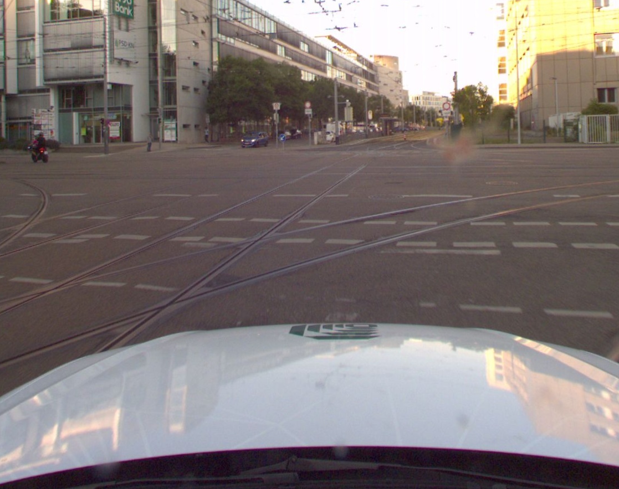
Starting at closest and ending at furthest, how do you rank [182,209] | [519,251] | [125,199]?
[519,251] < [182,209] < [125,199]

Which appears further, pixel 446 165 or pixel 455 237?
pixel 446 165

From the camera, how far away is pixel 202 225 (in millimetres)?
9384

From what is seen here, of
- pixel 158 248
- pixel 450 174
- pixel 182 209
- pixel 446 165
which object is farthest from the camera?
pixel 446 165

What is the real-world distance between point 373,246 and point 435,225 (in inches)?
72.2

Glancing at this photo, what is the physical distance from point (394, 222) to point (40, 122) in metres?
50.0

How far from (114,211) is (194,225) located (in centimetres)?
272

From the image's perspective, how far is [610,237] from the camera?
7195 millimetres

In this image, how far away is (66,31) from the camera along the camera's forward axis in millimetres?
55214

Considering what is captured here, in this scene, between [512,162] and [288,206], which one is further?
[512,162]

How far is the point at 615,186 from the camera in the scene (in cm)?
1318

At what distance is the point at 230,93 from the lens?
200ft

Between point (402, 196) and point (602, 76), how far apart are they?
47.3 metres

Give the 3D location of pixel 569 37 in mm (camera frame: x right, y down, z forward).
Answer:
(25419, -19658, 48816)

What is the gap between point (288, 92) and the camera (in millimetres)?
76902

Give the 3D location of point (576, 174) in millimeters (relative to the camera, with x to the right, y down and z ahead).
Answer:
(8467, -2189, 16764)

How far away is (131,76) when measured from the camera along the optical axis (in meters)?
57.3

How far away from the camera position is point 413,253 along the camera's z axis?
6.83m

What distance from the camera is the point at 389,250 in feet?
23.2

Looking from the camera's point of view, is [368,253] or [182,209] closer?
[368,253]

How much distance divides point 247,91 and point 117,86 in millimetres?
14219

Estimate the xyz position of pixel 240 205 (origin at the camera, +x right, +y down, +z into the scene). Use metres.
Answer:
(-1.46, -0.85, 11.62)

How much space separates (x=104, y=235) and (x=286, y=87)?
67.1 m
